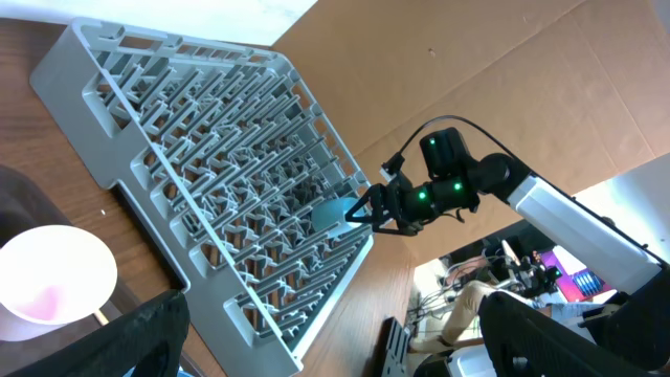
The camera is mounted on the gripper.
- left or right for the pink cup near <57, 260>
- I'd say left.
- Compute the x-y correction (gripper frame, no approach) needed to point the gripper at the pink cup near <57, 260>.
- Move the gripper 0.232 m to the left and 0.104 m down.
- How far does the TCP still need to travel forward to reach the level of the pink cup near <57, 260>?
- Estimated 0.153 m.
